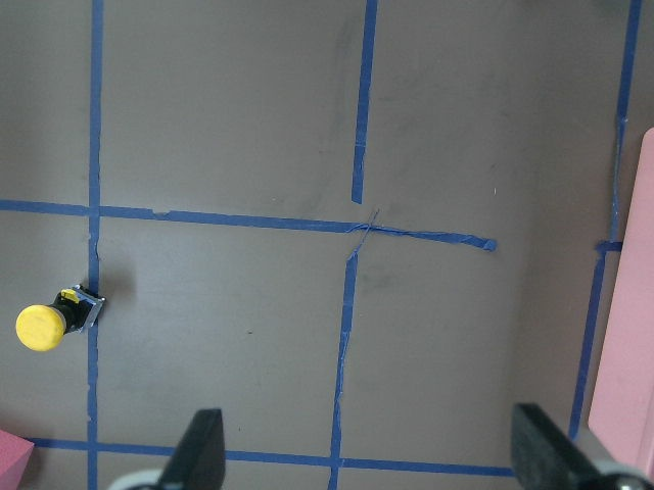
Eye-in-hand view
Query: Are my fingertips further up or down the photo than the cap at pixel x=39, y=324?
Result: down
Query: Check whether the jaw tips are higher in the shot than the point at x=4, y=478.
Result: yes
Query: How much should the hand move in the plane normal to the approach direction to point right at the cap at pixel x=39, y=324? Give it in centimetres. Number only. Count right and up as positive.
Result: -24.6, -2.7
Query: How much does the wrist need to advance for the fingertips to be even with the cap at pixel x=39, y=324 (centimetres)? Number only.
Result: 21.4
